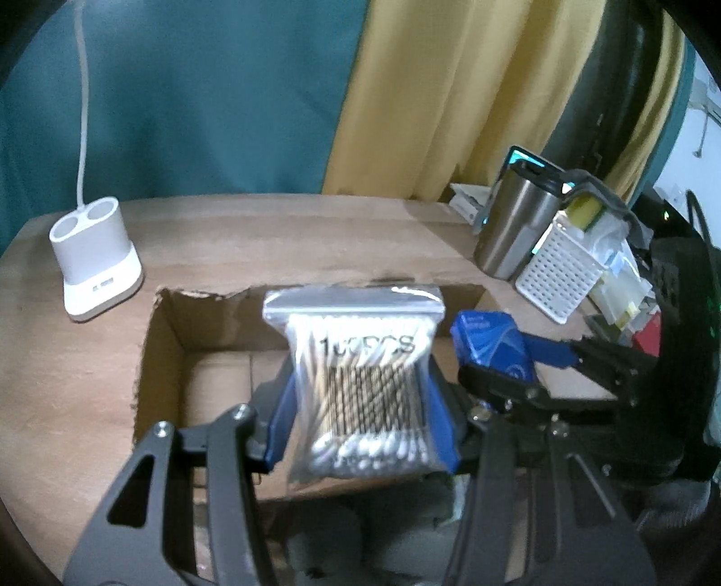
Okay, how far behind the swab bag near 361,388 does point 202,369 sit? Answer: 8.0 cm
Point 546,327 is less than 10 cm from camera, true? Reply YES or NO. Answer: NO
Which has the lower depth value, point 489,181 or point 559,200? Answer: point 559,200
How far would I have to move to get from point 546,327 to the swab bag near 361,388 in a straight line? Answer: 33.5 cm
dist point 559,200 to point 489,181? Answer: 25.3 cm
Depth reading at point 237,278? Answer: 26.4 cm
